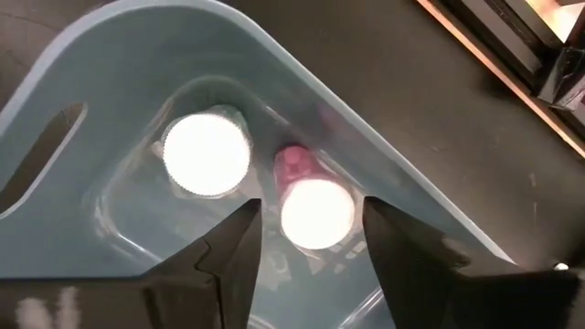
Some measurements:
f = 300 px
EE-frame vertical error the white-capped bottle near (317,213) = 0.1 centimetres up
